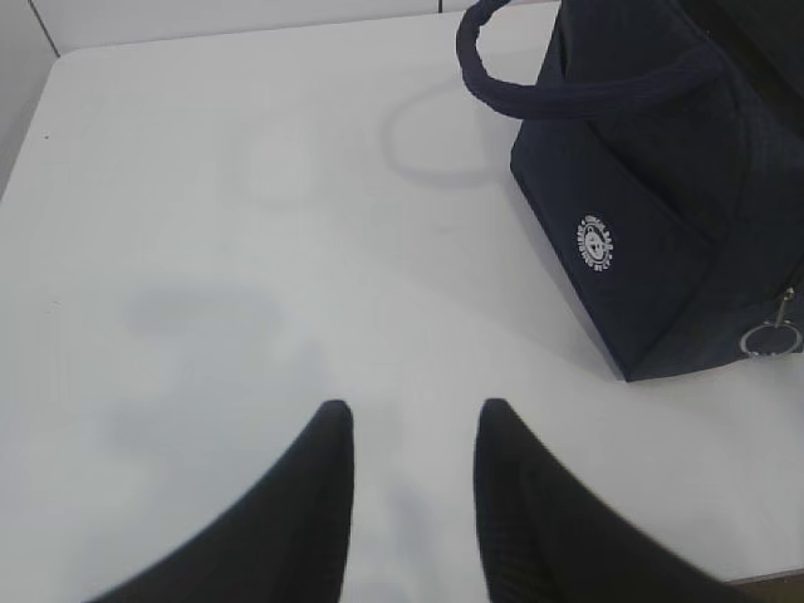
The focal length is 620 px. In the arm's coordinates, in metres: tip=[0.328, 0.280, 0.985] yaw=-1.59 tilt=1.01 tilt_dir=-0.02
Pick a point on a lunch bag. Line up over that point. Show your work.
Lunch bag: at (666, 225)
Going straight down, the gripper lands: below the picture
Gap right in the picture ~ 0.138 m
Gap up in the picture ~ 0.178 m
Picture right, in the arm's axes = (cos(yaw), sin(yaw)) = (cos(-1.59), sin(-1.59)) = (-0.019, -1.000)
Picture up, in the arm's axes = (-sin(yaw), cos(yaw)) = (1.000, -0.019)
Move = gap right * picture right + gap up * picture up = 0.138 * (-0.019, -1.000) + 0.178 * (1.000, -0.019) = (0.175, -0.141) m
Goal = tip + move = (0.328, 0.280) + (0.175, -0.141) = (0.503, 0.139) m
Length of the move = sqrt(0.175**2 + (-0.141)**2) = 0.225 m
Lined up to begin with (within 0.02 m)? 0.225 >= 0.02, so no
